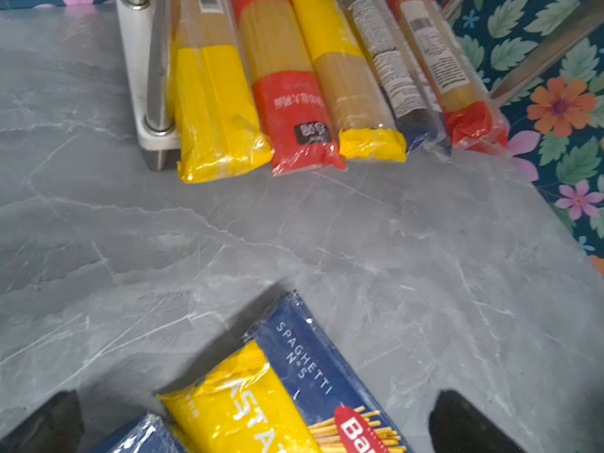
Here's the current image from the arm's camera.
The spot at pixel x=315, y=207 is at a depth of 443 millimeters.
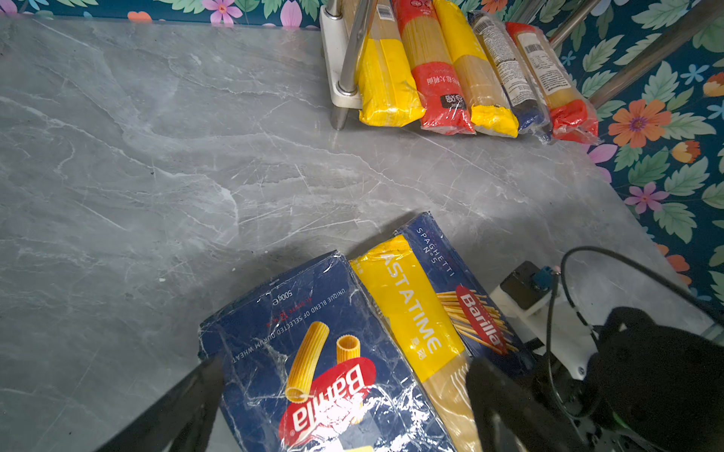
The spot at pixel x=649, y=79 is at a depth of 502 millimeters.
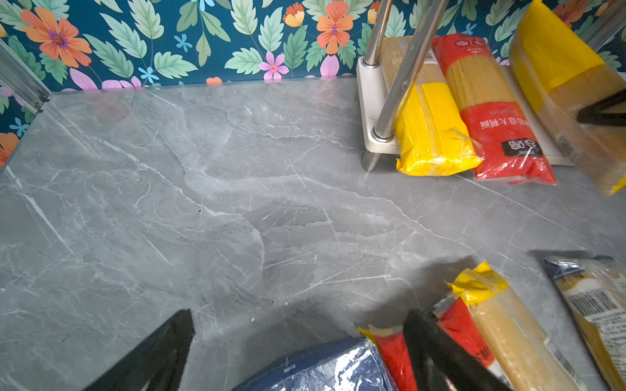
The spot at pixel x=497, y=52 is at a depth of 509 millimeters.
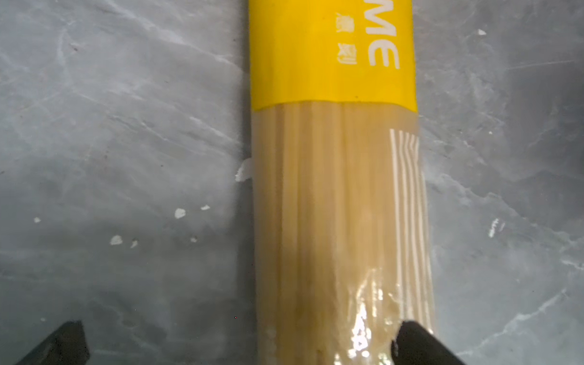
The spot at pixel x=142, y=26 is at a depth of 135 millimeters.
